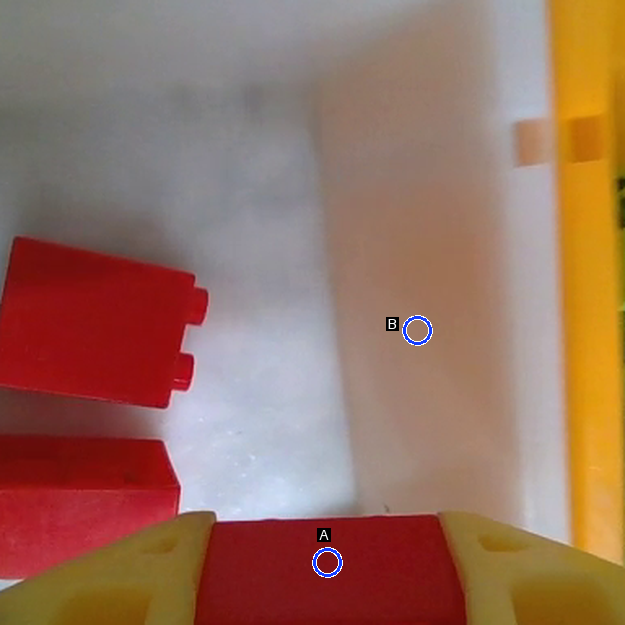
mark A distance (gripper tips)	2.1 centimetres.
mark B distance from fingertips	4.6 centimetres.
